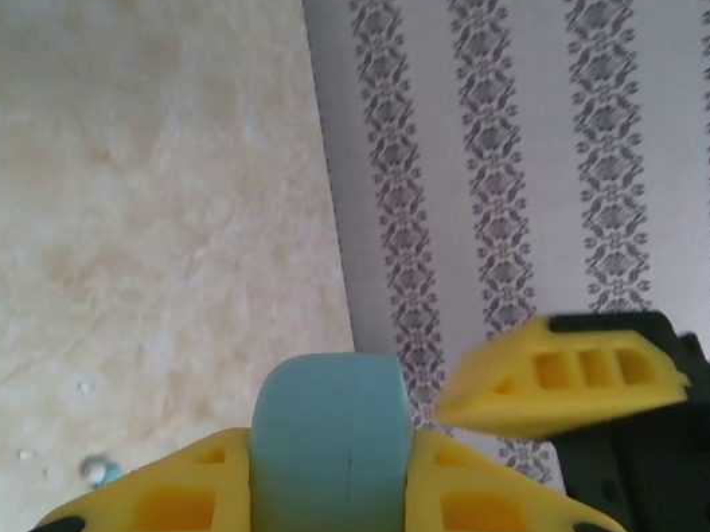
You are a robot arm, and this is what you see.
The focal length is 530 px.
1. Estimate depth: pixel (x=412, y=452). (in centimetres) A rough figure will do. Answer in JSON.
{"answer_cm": 8}
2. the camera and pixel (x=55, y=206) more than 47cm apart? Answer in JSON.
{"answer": false}
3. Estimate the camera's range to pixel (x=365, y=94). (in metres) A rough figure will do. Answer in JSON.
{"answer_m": 0.74}
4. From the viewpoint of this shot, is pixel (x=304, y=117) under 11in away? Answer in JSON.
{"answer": false}
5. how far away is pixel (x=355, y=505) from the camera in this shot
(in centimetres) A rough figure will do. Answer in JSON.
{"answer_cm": 7}
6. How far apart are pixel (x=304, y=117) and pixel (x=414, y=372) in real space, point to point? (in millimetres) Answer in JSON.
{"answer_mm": 403}
